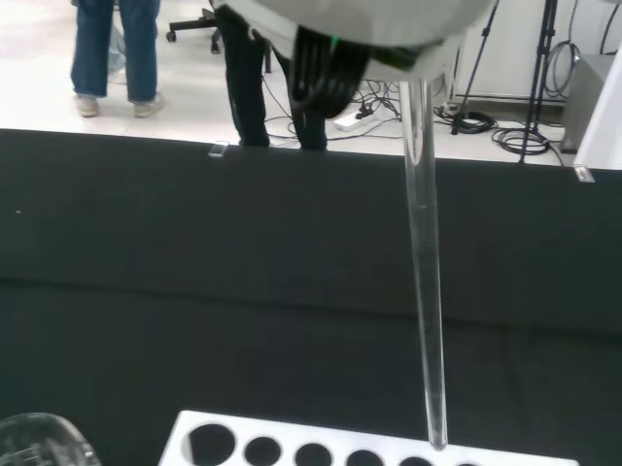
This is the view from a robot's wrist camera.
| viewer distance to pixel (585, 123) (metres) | 2.322 |
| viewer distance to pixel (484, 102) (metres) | 2.822 |
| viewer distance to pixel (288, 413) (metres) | 0.459 |
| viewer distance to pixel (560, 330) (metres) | 0.538 |
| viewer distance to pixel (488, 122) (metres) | 2.774 |
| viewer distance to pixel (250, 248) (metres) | 0.641 |
